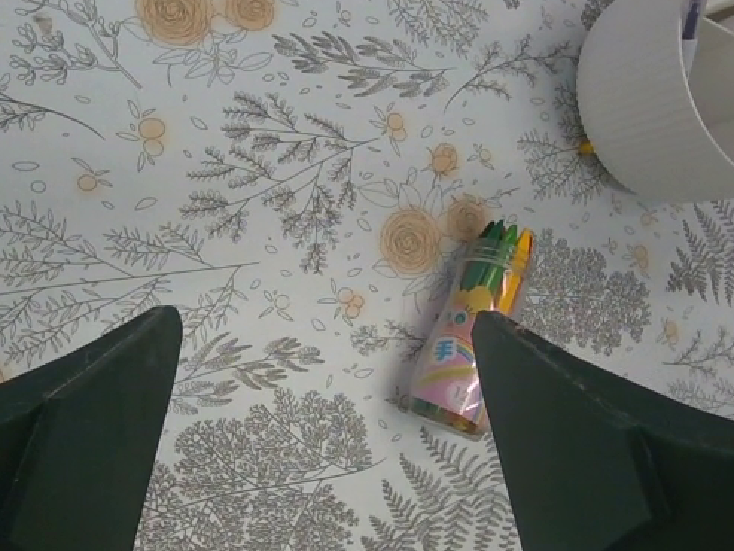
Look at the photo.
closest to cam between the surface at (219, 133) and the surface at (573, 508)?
The surface at (573, 508) is closer.
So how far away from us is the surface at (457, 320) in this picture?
That's 32.3cm.
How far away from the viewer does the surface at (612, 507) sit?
Roughly 8.2cm.
